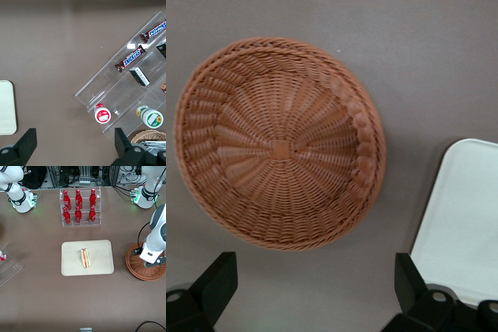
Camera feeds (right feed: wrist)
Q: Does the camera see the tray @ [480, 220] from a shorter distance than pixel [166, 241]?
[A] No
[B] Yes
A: B
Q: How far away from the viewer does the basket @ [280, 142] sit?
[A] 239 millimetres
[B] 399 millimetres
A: B
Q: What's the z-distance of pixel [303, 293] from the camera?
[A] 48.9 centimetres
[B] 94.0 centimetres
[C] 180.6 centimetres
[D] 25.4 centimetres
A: A
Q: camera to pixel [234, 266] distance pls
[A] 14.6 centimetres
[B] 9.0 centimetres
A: A
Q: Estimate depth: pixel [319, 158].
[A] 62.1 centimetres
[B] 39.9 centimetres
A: B
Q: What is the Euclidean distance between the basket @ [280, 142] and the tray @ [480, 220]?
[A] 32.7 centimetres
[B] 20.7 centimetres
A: A
